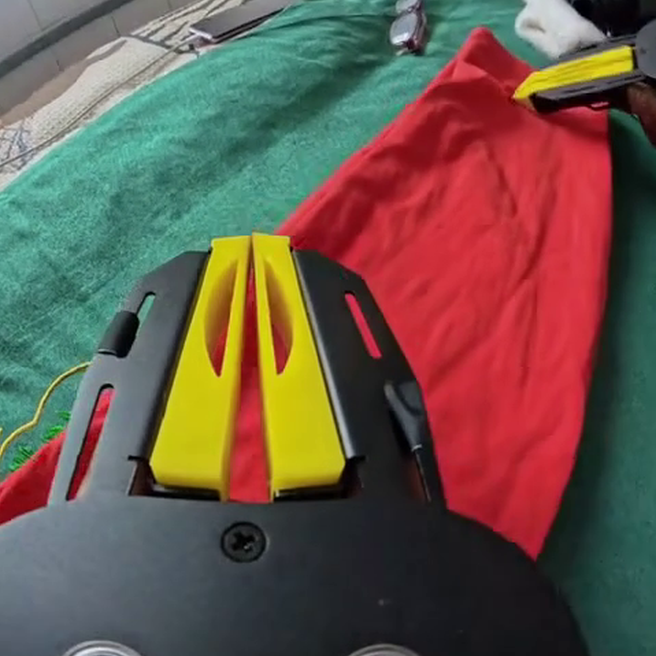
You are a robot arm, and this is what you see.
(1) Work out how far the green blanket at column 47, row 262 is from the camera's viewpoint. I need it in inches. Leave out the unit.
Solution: 10
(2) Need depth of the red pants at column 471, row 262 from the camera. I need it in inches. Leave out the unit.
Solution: 9
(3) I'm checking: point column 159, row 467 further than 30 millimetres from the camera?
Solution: yes
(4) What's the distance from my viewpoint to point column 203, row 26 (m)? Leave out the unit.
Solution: 0.41
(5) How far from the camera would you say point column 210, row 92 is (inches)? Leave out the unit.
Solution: 12
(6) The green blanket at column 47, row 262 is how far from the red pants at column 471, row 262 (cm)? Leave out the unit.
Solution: 31
